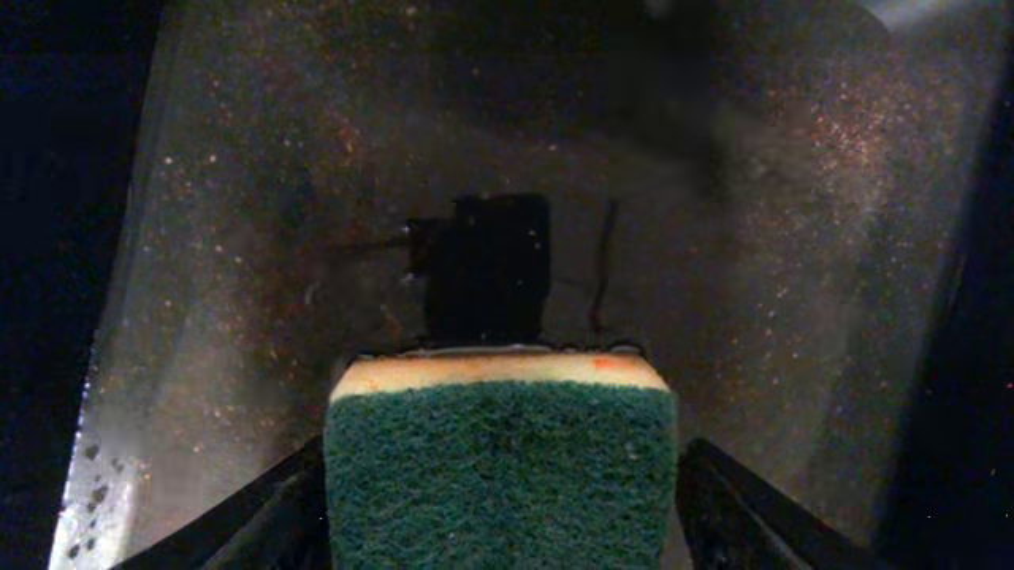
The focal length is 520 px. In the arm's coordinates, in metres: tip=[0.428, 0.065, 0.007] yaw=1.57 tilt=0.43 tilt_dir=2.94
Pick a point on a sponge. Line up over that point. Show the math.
Sponge: pixel (501, 453)
Going straight down, the gripper lands at: (506, 467)
Gap right in the picture ~ -0.002 m
Gap up in the picture ~ 0.009 m
Picture right, in the arm's axes = (cos(yaw), sin(yaw)) = (cos(1.57), sin(1.57)) = (0.001, 1.000)
Picture up, in the arm's axes = (-sin(yaw), cos(yaw)) = (-1.000, 0.001)
Move = gap right * picture right + gap up * picture up = -0.002 * (0.001, 1.000) + 0.009 * (-1.000, 0.001) = (-0.009, -0.002) m
New position = tip + move = (0.428, 0.065) + (-0.009, -0.002) = (0.419, 0.063) m
Distance to move = sqrt((-0.009)**2 + (-0.002)**2) = 0.009 m
Lined up before the move (within 0.02 m)? 0.009 < 0.02, so yes
